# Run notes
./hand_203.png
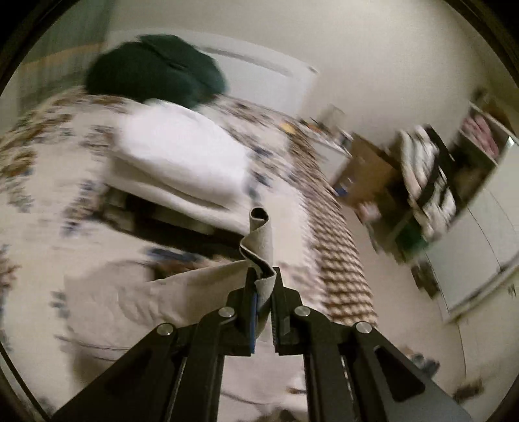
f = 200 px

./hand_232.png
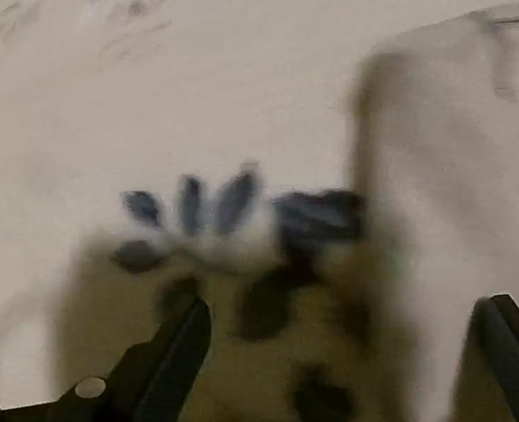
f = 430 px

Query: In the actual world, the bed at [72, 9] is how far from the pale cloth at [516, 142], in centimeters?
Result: 22.1 cm
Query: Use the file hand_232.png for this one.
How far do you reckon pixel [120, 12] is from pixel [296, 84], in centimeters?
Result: 10.4 cm
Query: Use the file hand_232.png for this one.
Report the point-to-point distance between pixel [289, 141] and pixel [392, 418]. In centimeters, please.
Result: 9.8 cm
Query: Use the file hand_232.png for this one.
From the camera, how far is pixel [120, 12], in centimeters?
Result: 18.9 cm
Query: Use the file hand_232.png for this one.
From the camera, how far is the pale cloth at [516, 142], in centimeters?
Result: 11.1 cm
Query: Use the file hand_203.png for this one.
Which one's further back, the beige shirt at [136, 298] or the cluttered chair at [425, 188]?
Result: The cluttered chair
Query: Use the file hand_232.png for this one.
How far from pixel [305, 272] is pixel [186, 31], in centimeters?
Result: 11.3 cm
